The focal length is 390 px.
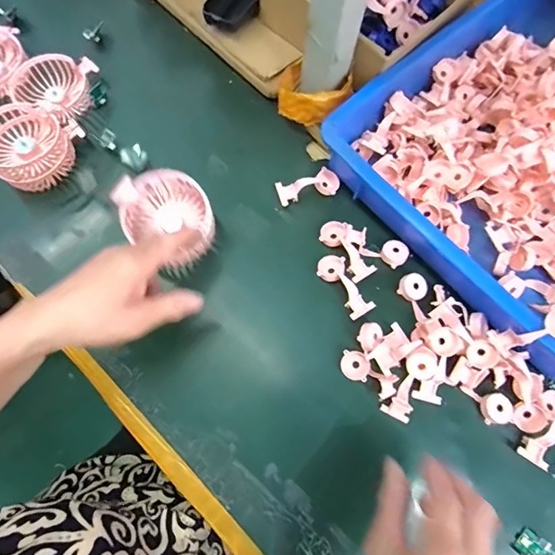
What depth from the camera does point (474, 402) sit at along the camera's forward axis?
0.397 m

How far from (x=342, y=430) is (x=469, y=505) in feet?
0.499

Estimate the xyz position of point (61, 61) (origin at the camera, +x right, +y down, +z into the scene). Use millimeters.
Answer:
(-271, -270, 485)

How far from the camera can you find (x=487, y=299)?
0.403 meters

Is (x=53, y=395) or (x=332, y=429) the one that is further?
(x=53, y=395)

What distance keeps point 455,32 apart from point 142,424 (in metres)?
0.566

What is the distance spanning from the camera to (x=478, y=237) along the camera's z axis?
1.450 feet

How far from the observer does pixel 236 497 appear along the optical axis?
1.227 feet

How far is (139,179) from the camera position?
1.314 ft

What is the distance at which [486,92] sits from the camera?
1.599 ft

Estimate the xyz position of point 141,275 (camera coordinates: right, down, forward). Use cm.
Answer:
(-11.3, -0.2, 32.3)

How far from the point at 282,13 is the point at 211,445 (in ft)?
1.712

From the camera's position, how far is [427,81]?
0.477 meters

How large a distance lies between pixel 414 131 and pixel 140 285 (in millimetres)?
341

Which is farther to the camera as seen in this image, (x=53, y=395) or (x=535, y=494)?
(x=53, y=395)

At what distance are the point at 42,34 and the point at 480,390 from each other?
0.772 meters

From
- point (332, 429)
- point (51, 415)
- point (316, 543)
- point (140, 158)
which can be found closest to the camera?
point (316, 543)

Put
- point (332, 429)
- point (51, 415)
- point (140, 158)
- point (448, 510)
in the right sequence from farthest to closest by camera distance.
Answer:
point (51, 415)
point (140, 158)
point (332, 429)
point (448, 510)

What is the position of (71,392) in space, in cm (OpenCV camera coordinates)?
(-56.0, 31.2, 105.1)

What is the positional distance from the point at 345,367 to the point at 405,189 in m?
0.202

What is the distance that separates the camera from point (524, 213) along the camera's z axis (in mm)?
427

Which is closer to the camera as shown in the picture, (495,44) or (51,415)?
(495,44)

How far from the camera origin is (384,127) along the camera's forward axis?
434 millimetres
